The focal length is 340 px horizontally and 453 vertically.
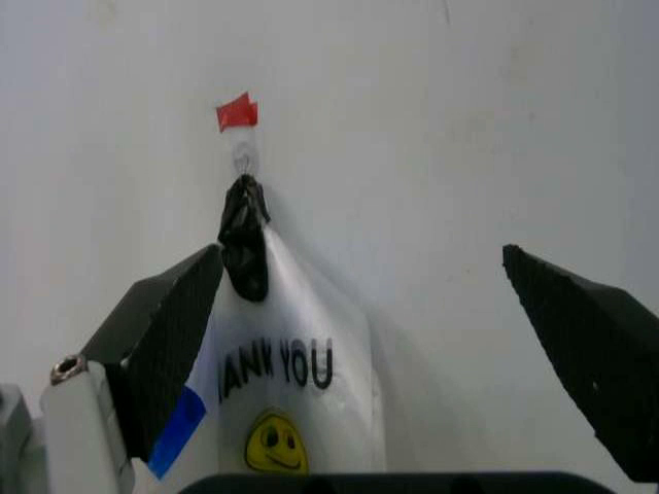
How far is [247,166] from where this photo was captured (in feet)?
1.434

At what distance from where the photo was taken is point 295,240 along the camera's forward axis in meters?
0.419

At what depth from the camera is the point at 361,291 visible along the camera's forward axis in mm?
397

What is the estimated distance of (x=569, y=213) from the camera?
32.3 centimetres

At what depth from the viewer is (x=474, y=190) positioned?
1.149ft

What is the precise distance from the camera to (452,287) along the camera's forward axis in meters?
0.363

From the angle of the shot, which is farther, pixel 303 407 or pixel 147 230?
pixel 147 230

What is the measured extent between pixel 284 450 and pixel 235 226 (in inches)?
8.39

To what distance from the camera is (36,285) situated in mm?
591

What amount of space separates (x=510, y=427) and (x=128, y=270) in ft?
1.787

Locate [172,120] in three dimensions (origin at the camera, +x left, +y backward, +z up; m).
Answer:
(0.218, -0.471, 0.138)

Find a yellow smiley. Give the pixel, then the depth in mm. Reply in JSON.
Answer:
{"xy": [275, 446], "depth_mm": 416}

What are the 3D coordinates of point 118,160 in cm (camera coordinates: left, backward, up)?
(31.8, -50.9, 10.5)

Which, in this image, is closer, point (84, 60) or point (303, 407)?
point (303, 407)

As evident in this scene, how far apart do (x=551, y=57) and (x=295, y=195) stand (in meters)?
0.289

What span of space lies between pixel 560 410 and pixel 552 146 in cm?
19.9

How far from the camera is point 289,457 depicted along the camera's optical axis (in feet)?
1.318
